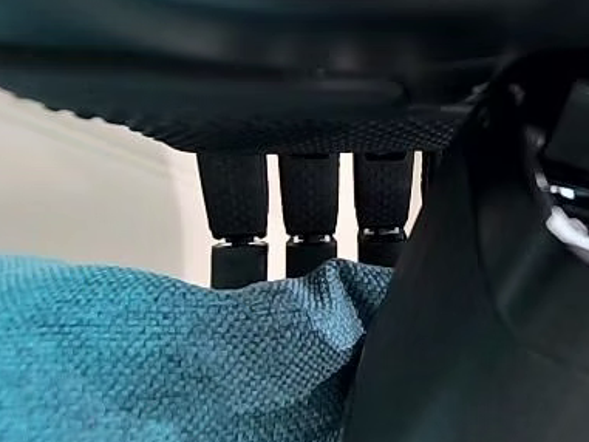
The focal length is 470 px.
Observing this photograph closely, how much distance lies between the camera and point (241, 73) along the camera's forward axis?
0.070 meters

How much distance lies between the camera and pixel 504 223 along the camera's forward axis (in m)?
0.069

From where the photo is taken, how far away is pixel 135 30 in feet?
0.218

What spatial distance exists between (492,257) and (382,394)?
4.1 cm

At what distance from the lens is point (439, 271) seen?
0.083 meters

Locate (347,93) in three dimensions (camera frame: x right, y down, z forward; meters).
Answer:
(0.009, -0.021, 0.074)

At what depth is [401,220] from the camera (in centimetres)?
11.9

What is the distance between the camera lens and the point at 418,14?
0.193ft

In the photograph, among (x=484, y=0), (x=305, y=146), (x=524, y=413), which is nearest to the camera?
(x=484, y=0)

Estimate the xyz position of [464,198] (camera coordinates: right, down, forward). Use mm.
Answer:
(28, -4, 75)

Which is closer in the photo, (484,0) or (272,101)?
(484,0)

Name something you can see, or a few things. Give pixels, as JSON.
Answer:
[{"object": "cloth", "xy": [67, 396]}]

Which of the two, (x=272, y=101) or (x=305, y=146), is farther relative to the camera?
(x=305, y=146)

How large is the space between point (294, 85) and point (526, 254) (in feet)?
0.143

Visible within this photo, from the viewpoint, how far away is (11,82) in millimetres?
80

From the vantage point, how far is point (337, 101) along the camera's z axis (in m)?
0.077
